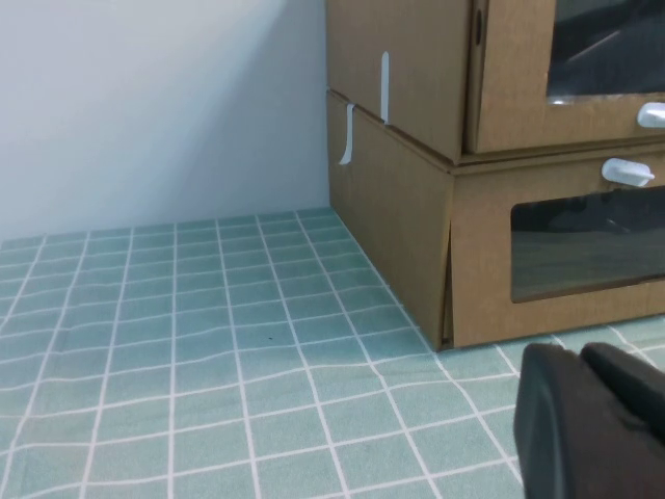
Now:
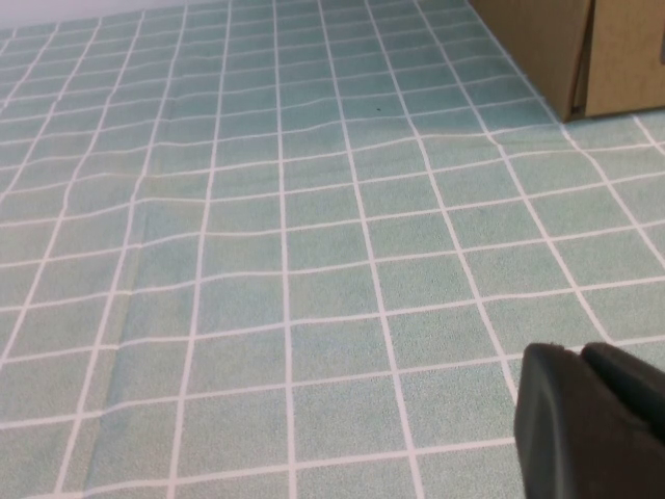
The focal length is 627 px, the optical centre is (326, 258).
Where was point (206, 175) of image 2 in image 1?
[93, 413]
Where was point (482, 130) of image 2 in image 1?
[366, 360]
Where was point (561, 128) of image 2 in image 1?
[435, 357]
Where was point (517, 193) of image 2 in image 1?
[399, 426]
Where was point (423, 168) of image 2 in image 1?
[312, 401]
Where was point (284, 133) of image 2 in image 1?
[177, 365]
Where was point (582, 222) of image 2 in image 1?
[458, 457]
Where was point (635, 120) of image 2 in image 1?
[498, 349]
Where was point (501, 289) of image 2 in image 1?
out of view
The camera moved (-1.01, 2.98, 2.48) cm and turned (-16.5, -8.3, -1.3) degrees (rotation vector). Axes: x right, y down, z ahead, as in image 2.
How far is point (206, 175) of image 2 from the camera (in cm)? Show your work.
In image 1: (93, 413)
Lens distortion: small
With the camera's turn undone = (93, 413) rotated by (16.5, 8.3, 1.3) degrees = (196, 223)
Shift in y = 223 - 175 = 48 px
Pixels from centre = 223 - 258 = -35 px
Depth = (focal length * move down - pixels from centre * move ahead) / shift = (627 * 2.98 - (-35) * 2.48) / 48 = (1868.46 - (-86.8)) / 48 = 1955.26 / 48 = 40.7 cm
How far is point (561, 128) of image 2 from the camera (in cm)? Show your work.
In image 1: (435, 357)
Lens distortion: small
With the camera's turn undone = (435, 357) rotated by (16.5, 8.3, 1.3) degrees = (531, 179)
Shift in y = 179 - 128 = 51 px
Pixels from centre = 179 - 258 = -79 px
Depth = (focal length * move down - pixels from centre * move ahead) / shift = (627 * 2.98 - (-79) * 2.48) / 51 = (1868.46 - (-195.92)) / 51 = 2064.38 / 51 = 40.5 cm
